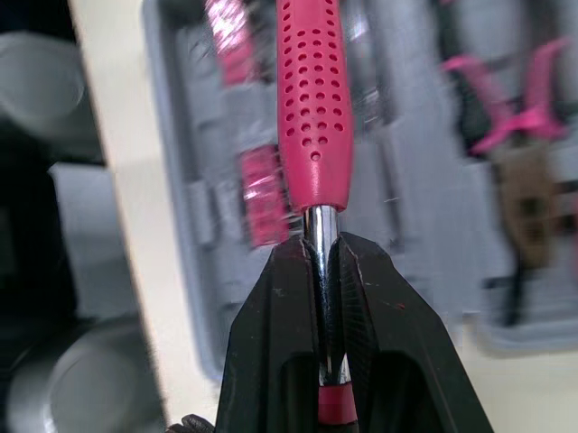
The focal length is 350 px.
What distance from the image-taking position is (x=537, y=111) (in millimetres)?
158

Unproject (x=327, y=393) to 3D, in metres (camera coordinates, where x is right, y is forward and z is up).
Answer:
(0.009, 0.081, -0.039)

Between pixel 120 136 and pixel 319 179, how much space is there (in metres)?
0.154

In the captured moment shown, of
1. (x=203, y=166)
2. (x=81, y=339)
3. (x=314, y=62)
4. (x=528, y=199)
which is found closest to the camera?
(x=314, y=62)

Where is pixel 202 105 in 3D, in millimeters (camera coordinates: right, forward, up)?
(-45, 188, 64)

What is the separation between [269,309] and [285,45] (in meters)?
0.084

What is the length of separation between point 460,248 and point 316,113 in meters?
0.103

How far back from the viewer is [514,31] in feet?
0.539

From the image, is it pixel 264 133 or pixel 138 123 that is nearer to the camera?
pixel 264 133

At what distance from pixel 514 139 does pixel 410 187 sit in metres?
0.051

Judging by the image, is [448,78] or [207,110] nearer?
[448,78]

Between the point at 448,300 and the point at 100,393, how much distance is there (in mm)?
257

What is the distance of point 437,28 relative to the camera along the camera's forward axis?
168mm

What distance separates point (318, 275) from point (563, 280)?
0.451 feet

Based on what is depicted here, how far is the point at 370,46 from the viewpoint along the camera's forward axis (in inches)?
6.79

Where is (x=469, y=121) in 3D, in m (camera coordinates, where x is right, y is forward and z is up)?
(0.084, 0.162, 0.048)

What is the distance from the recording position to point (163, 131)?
0.178 meters

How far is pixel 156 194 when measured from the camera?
199 millimetres

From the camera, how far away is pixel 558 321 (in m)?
0.157

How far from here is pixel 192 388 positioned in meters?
0.194

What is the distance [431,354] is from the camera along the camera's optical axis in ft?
0.190

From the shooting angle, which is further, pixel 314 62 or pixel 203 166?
pixel 203 166

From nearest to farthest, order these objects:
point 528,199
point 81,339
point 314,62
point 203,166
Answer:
point 314,62
point 528,199
point 203,166
point 81,339
